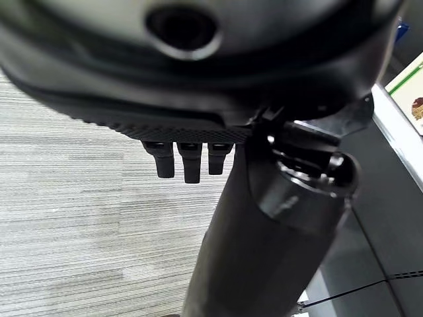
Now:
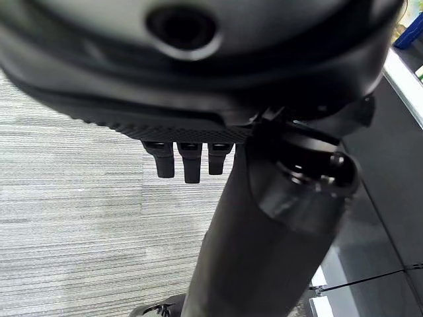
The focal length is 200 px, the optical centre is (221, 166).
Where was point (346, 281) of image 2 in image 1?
[328, 295]
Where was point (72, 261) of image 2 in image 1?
[44, 286]
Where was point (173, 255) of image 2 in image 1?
[152, 276]
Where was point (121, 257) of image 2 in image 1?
[96, 280]
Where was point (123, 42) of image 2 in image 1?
on the gripper
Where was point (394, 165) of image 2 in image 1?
[370, 175]
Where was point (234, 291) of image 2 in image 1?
on the gripper
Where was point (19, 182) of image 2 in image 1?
out of view
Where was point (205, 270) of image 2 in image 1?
on the gripper
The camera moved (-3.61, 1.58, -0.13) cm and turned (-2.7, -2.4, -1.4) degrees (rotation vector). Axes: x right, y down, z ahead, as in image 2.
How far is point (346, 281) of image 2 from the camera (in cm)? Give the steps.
In image 1: (328, 295)
Lens distortion: small
Corrected for the turn = (328, 295) rotated by (2.7, 2.4, 1.4) degrees = (333, 287)
Parallax in x = 333 - 346 = -13 px
Pixels from centre = 333 - 221 = 112 px
Depth = (focal length * move right - pixels from centre * move ahead) / parallax = (200 * (-3.61) - 112 * (-0.13)) / (-13) = (-722 - (-14.56)) / (-13) = -707.44 / (-13) = 54.4 cm
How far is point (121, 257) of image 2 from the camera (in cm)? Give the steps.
In image 1: (96, 280)
Lens distortion: small
Corrected for the turn = (96, 280) rotated by (2.7, 2.4, 1.4) degrees = (108, 262)
Parallax in x = 108 - 121 = -13 px
Pixels from centre = 108 - 221 = -113 px
Depth = (focal length * move right - pixels from centre * move ahead) / parallax = (200 * (-3.61) - (-113) * (-0.13)) / (-13) = (-722 - 14.69) / (-13) = -736.69 / (-13) = 56.7 cm
